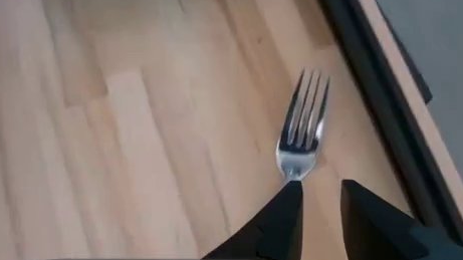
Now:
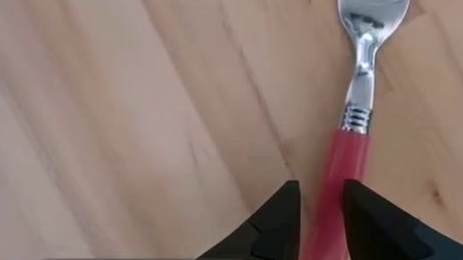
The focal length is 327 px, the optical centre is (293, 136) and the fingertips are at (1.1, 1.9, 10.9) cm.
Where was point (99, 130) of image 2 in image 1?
[122, 216]
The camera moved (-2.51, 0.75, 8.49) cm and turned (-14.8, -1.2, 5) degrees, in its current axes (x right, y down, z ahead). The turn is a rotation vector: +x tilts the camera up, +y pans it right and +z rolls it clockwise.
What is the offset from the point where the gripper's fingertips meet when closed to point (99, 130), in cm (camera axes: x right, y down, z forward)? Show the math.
Same point in image 1: (122, 216)
Lens distortion: small
Corrected for the turn = (122, 216) rotated by (14.8, 1.2, -5) degrees = (140, 143)
Parallax in x = 140 − 99 = 41 px
Pixels from centre = 140 − 293 = -153 px
Depth = (focal length × move right − pixels from centre × move ahead) ÷ parallax = (327 × (-2.51) − (-153) × 8.49) ÷ 41 = (-820.77 − (-1298.97)) ÷ 41 = 478.2 ÷ 41 = 11.7 cm
Right of the camera = (x − centre x) × depth ÷ focal length = (99 − 293) × 11.7 ÷ 327 = -6.9 cm
Down from the camera = (y − centre y) × depth ÷ focal length = (130 − 136) × 11.7 ÷ 327 = -0.2 cm
Offset = (right, down, depth) − fingertips = (-6.9, -0.2, 11.7) − (1.1, 1.9, 10.9) = (-8.0, -2.1, 0.8) cm
Between the fingers? no
